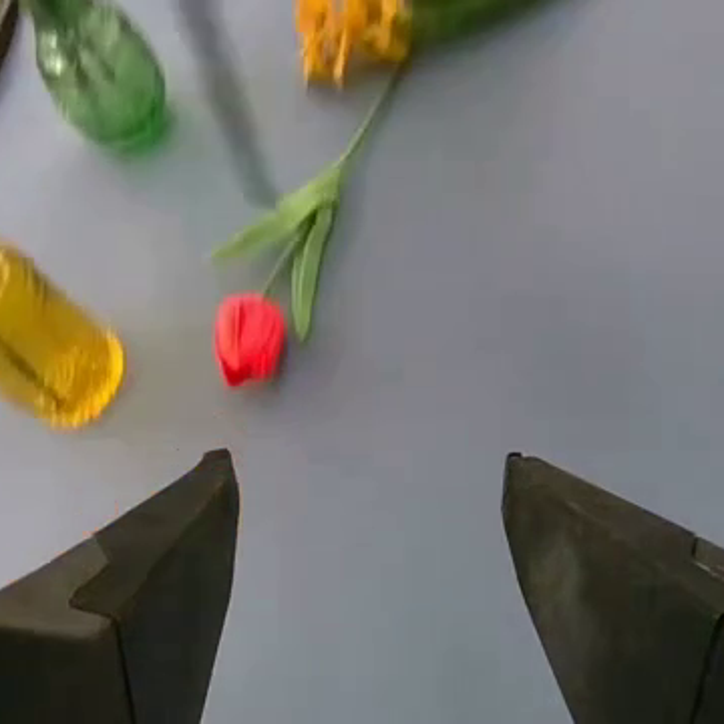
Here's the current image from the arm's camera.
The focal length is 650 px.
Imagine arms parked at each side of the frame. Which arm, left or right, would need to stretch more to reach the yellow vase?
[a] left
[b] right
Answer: [b]
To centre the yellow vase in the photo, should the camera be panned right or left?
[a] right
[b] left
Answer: [b]
